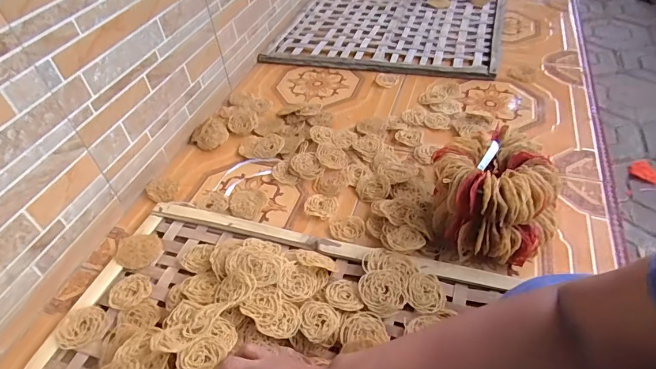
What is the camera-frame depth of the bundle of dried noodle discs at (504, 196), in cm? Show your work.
Edges: (501, 126), (501, 266)
Physical size parallel to the image plane ≈ 20.9 cm
Size in the image = 266 - 126 = 140 px
Focal length ≈ 410 px
Depth = focal length · physical size / size in the image = 410 · 20.9 / 140 = 61.2 cm
